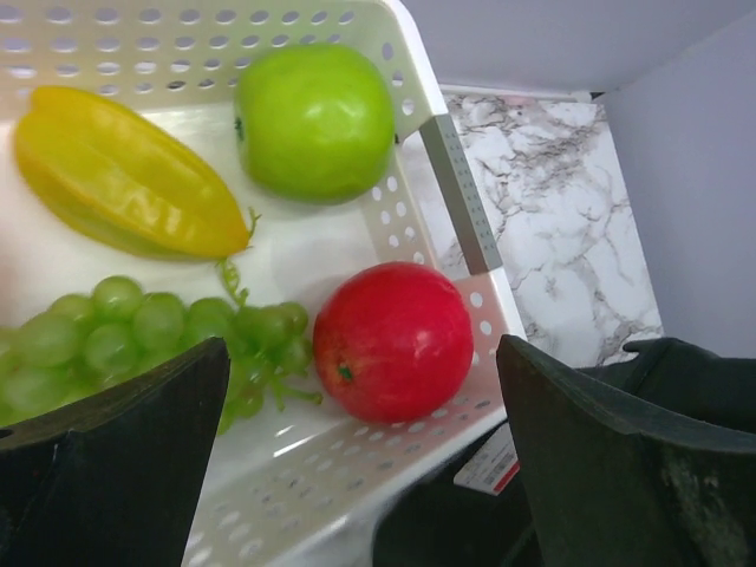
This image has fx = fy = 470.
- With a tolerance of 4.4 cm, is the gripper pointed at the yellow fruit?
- No
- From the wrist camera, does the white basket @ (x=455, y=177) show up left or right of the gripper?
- Right
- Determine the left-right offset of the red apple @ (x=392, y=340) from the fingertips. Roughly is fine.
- 1 cm right
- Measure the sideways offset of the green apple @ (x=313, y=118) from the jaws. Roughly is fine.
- 2 cm left
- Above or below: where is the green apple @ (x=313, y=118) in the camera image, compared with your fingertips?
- Above
